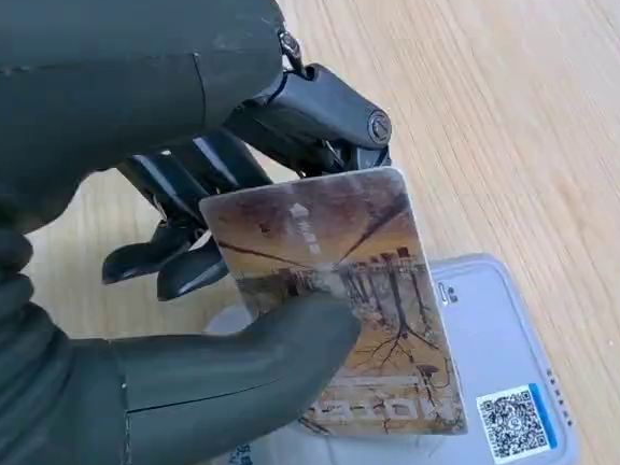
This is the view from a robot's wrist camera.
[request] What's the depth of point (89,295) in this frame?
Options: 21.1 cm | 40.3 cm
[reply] 21.1 cm
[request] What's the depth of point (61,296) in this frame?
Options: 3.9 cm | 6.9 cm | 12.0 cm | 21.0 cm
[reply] 21.0 cm
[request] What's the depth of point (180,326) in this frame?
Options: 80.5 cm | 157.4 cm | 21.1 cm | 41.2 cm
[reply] 21.1 cm
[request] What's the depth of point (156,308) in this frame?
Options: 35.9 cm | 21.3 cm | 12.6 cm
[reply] 21.3 cm
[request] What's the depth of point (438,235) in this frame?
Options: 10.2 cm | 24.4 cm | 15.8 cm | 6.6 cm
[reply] 24.4 cm
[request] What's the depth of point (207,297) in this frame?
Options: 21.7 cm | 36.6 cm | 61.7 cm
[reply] 21.7 cm
